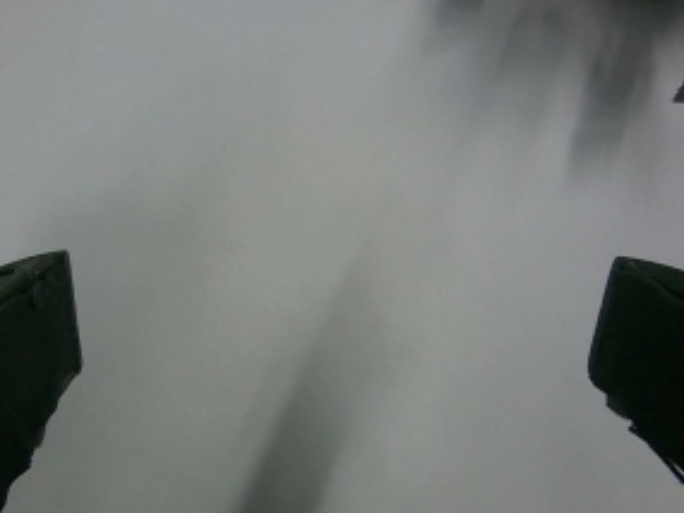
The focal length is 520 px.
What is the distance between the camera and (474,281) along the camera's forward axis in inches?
8.02

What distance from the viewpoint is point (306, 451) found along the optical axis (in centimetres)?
16.4

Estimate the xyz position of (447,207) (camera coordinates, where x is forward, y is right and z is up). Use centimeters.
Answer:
(21.6, 4.2, 2.0)

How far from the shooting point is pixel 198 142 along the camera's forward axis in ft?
0.665

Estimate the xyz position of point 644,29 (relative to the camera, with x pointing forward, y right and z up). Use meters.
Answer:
(0.291, 0.158, 0.120)

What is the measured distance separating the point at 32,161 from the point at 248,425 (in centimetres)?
12.6

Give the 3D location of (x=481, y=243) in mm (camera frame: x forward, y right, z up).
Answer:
(212, 54, 5)

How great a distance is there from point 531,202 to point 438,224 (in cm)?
4.4

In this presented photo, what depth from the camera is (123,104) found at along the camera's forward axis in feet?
0.665

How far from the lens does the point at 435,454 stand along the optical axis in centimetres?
17.3

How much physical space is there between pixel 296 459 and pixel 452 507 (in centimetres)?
5.1

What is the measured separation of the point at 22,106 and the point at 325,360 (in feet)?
0.504

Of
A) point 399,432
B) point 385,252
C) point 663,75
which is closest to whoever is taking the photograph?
point 399,432

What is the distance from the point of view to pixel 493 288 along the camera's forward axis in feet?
0.670

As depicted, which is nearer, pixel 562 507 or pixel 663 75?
pixel 562 507

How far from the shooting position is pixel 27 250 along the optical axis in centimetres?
17.0

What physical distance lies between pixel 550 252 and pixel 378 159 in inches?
3.08

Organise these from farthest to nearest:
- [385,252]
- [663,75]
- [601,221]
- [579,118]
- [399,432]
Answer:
[663,75] > [579,118] > [601,221] > [385,252] > [399,432]

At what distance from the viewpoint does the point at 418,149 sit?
0.225 m

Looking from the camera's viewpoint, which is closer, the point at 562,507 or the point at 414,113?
the point at 562,507

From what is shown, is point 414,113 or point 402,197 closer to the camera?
point 402,197

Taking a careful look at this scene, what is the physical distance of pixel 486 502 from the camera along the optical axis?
171 mm

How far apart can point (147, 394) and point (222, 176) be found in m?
0.086
